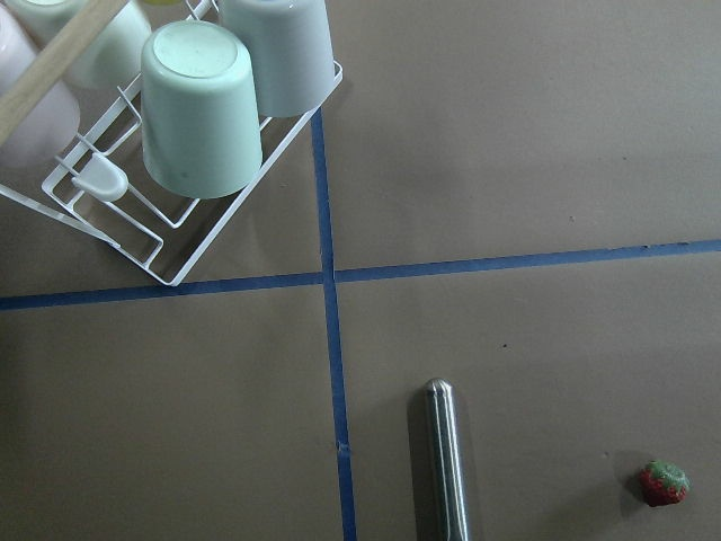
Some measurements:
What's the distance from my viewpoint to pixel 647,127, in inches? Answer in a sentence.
Pixel 647,127 is at a depth of 17.7 inches.
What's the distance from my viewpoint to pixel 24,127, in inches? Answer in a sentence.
Pixel 24,127 is at a depth of 12.4 inches.
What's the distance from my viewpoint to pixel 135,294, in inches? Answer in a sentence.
Pixel 135,294 is at a depth of 16.3 inches.
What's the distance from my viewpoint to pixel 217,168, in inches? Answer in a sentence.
Pixel 217,168 is at a depth of 12.5 inches.
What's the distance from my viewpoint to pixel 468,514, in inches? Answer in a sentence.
Pixel 468,514 is at a depth of 15.3 inches.
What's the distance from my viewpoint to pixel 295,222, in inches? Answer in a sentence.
Pixel 295,222 is at a depth of 16.8 inches.
